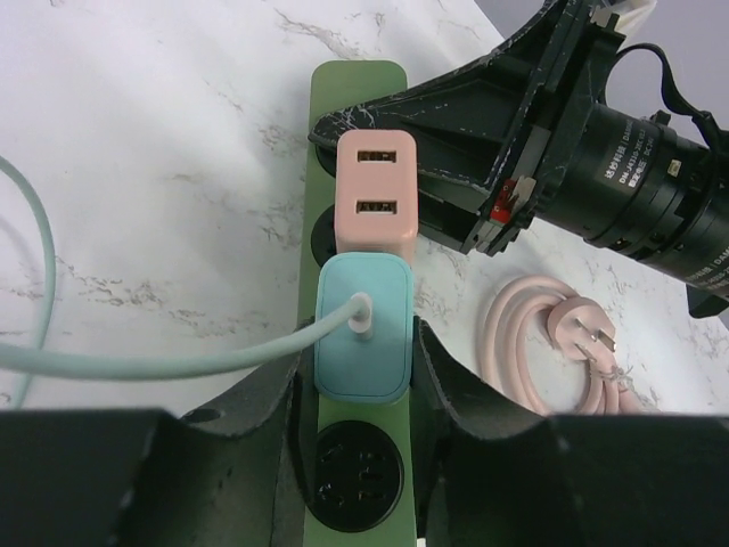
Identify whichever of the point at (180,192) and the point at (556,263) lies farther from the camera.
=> My answer is the point at (556,263).
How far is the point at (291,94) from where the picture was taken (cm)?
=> Depth: 23.8 centimeters.
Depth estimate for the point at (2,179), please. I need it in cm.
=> Around 16.1 centimeters.
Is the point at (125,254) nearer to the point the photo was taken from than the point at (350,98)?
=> Yes
